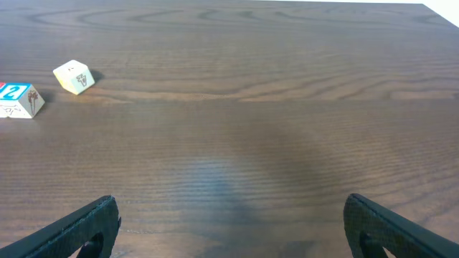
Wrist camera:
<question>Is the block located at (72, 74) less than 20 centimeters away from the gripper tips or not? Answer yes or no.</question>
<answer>no</answer>
